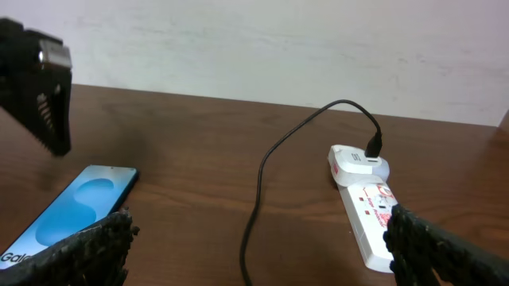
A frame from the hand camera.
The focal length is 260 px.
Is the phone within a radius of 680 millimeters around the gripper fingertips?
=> yep
